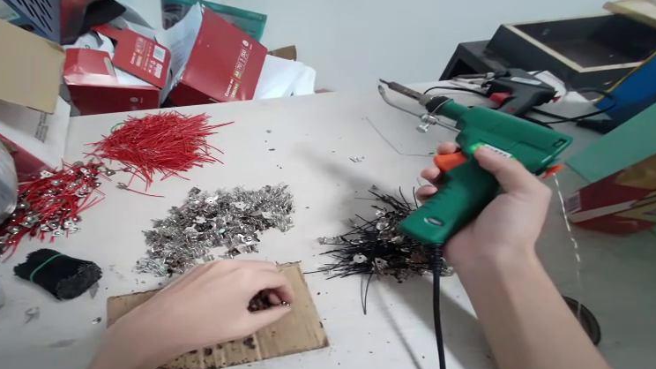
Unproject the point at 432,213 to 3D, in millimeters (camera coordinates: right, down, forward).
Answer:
(87, 35, 264)

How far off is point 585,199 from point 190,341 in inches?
17.26

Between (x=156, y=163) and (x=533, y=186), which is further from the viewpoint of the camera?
(x=156, y=163)

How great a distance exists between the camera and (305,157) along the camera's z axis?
433 mm

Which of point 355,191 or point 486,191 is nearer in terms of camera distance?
point 486,191

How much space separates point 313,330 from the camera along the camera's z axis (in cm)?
23.5

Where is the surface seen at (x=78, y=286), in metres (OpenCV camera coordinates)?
(-0.258, 0.135, 0.227)

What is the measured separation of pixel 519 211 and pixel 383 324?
0.169 metres

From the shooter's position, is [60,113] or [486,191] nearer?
[486,191]

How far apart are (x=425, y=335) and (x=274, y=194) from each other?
25.9 centimetres

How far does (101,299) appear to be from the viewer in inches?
9.21

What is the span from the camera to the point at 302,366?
0.702ft

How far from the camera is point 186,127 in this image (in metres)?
0.461

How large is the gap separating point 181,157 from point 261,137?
0.427 feet

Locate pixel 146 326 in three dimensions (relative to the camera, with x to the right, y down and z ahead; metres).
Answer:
(-0.115, 0.118, 0.142)

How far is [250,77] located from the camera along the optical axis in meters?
0.980

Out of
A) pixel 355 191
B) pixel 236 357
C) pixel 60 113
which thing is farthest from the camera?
pixel 60 113

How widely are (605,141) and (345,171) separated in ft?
0.998

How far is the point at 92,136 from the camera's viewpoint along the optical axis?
0.433 meters

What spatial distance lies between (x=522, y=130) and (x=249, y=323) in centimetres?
30.2

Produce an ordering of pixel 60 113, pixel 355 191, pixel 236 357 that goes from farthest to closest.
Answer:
pixel 60 113 → pixel 355 191 → pixel 236 357

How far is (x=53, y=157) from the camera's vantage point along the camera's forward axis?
364 millimetres

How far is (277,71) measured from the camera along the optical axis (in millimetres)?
1055
